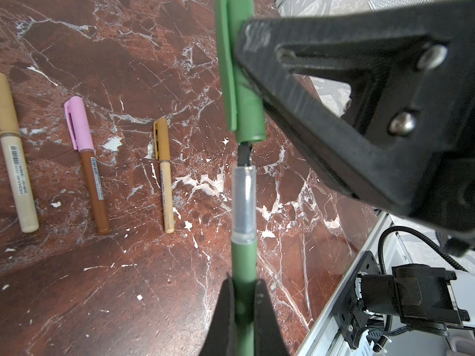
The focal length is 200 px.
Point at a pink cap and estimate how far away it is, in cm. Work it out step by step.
Location: (75, 114)
Edge pixels: (71, 97), (83, 149)
Size in pixels = √((83 - 71)² + (149 - 97)²) = 53 px
Actual size ≈ 5.5 cm
Depth = focal length × actual size / size in pixels = 200 × 5.5 / 53 = 20.8 cm
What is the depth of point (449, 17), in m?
0.061
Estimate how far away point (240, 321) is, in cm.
8.2
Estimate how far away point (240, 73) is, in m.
0.076
